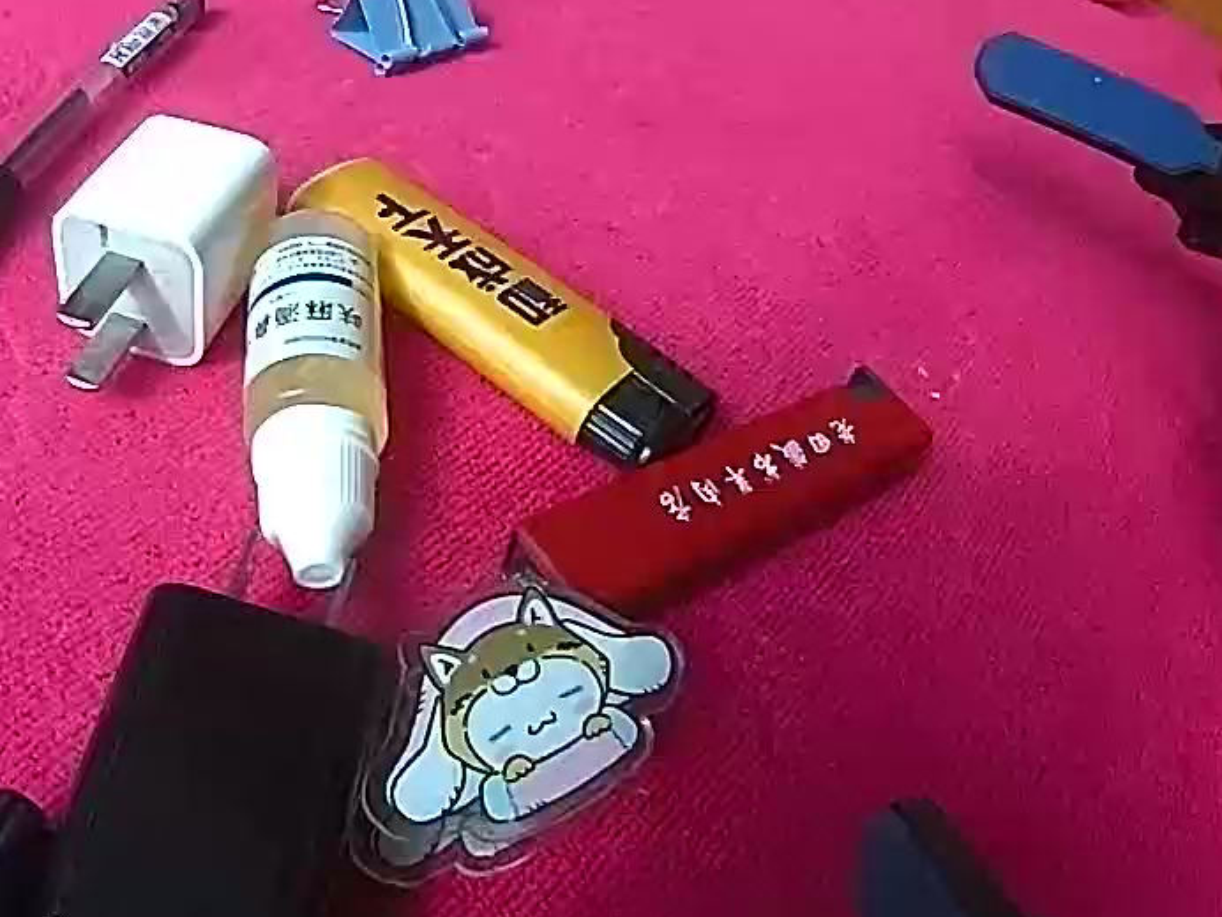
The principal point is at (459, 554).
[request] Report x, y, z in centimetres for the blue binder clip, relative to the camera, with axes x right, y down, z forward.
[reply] (-0.9, -11.5, 22.9)
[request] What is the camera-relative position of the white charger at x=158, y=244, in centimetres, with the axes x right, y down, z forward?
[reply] (-4.2, -4.0, 14.7)
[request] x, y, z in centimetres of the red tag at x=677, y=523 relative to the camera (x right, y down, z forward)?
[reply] (3.1, 0.0, 14.8)
